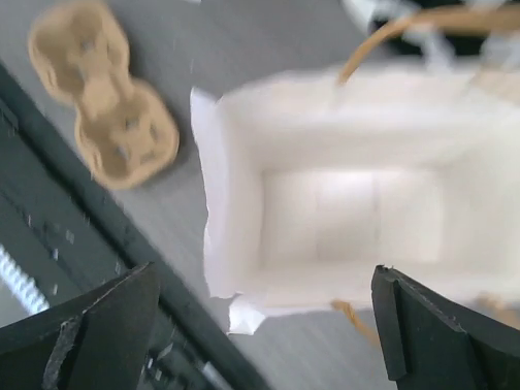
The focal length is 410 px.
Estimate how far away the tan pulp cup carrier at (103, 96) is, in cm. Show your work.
Real size ≈ 21.6 cm
Endpoints: (54, 7), (149, 177)
Size in pixels = √((149 − 54)² + (177 − 7)²) = 195 px
Depth = focal length × real size / size in pixels = 410 × 21.6 / 195 = 45.4 cm
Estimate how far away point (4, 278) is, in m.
0.487
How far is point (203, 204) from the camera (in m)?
0.479
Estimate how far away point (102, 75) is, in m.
0.440
